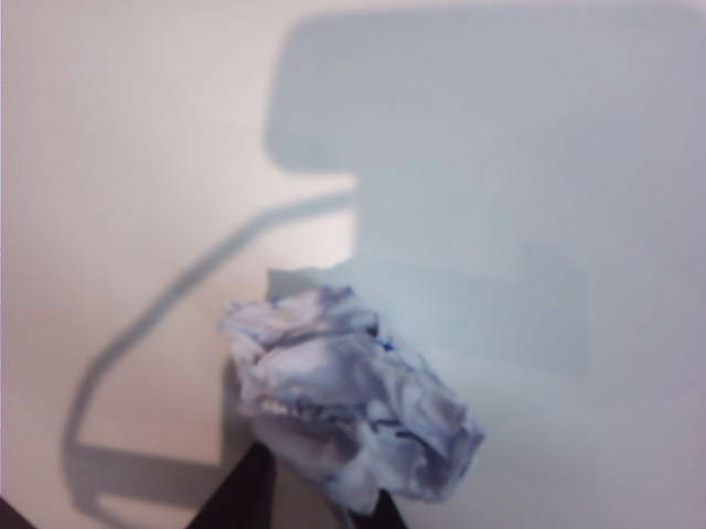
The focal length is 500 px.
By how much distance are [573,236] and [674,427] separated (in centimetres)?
4.2

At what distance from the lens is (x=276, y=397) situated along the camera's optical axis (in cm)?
8.9

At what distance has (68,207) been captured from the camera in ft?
0.38

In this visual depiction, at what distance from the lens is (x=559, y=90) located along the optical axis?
0.09 m

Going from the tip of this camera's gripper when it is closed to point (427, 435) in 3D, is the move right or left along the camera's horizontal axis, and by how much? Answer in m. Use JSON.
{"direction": "right", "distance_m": 0.021}

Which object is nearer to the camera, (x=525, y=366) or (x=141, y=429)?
(x=525, y=366)

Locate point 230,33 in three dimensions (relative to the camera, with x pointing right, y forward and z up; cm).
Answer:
(-2.6, 10.1, 4.6)

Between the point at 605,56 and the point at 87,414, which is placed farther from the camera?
the point at 87,414

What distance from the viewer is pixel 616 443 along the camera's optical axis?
99 mm

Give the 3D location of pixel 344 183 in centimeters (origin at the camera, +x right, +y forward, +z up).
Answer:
(-0.3, 10.2, 1.6)

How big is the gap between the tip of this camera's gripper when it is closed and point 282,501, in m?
0.03

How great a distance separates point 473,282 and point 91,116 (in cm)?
9.0

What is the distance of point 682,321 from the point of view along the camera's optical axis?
9.3cm

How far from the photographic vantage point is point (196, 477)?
0.12m

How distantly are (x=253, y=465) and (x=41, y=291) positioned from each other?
0.242ft

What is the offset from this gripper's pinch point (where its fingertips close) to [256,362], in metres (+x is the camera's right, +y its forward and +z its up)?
(-0.010, -0.004, 0.019)

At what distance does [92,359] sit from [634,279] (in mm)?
121

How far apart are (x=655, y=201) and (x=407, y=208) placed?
4.4 cm

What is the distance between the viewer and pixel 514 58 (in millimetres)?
91

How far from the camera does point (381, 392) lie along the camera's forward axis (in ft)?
0.28

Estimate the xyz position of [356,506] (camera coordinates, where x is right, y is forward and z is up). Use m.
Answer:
(0.000, 0.081, -0.039)

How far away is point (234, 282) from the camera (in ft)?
0.36

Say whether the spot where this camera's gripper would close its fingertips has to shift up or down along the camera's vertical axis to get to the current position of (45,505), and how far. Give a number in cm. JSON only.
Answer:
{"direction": "down", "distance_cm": 2.8}

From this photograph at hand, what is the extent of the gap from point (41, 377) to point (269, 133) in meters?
0.09

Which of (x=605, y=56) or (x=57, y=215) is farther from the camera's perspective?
(x=57, y=215)
